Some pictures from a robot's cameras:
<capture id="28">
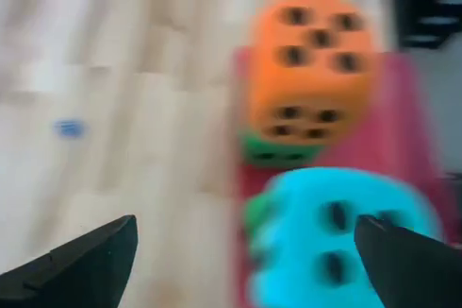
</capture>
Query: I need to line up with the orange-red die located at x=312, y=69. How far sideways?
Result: right by 45 millimetres
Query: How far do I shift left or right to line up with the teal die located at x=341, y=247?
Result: right by 49 millimetres
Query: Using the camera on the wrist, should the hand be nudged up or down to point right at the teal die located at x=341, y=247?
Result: down
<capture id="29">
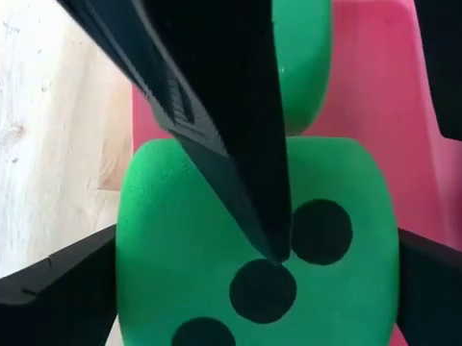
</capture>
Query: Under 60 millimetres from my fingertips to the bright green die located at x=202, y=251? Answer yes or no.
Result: yes
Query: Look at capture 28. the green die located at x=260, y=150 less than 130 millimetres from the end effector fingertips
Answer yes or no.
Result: no
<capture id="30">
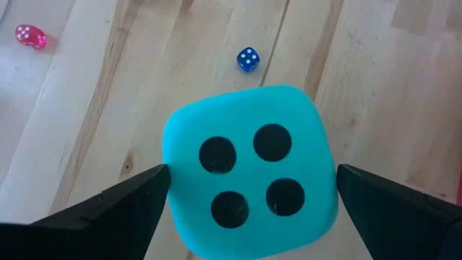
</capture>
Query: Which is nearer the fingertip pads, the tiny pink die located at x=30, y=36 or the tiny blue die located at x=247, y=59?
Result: the tiny blue die
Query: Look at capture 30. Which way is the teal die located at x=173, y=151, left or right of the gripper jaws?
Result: left
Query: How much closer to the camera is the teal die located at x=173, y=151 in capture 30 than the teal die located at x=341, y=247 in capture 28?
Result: 38 millimetres
